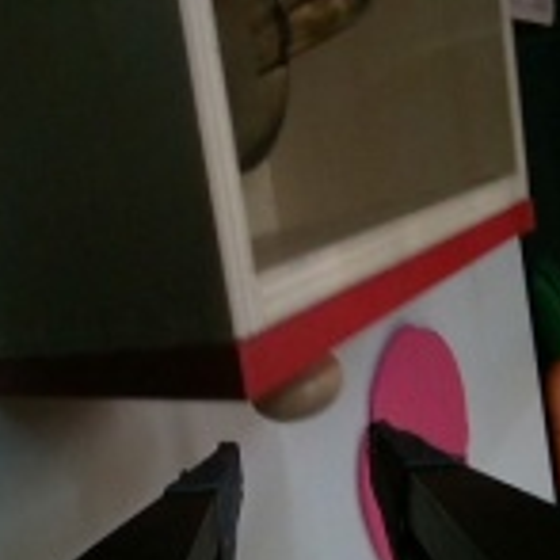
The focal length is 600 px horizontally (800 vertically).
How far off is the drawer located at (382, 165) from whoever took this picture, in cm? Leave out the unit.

17.3

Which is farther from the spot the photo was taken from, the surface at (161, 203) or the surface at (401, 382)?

surface at (401, 382)

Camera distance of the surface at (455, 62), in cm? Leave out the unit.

15.4

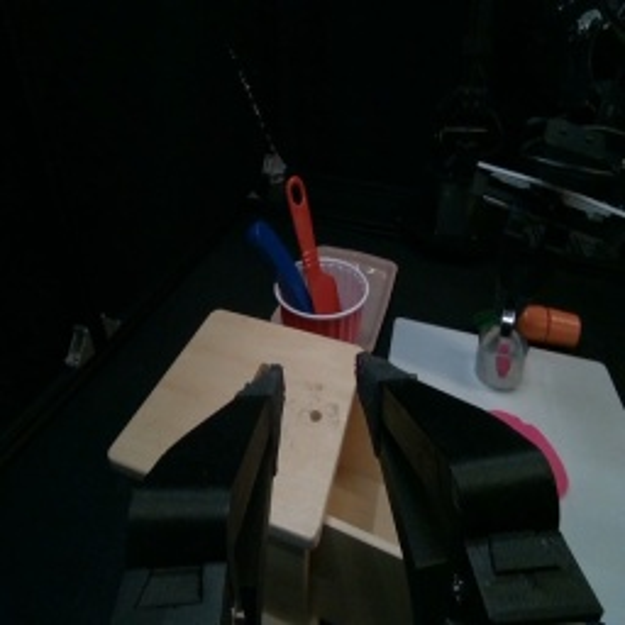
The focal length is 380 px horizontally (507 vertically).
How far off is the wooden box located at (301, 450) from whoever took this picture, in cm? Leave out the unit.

24.7

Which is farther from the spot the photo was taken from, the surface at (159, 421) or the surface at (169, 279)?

surface at (169, 279)

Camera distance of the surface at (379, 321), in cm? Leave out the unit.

53.3

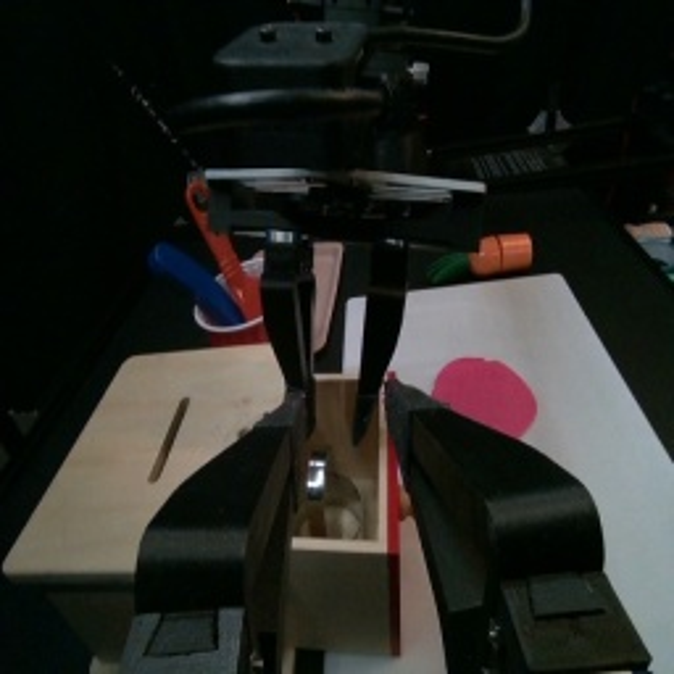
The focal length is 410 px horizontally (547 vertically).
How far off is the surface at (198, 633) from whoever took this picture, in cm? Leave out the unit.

6.8

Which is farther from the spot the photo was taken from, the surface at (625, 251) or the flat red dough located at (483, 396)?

surface at (625, 251)

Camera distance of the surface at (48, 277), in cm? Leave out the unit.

49.6

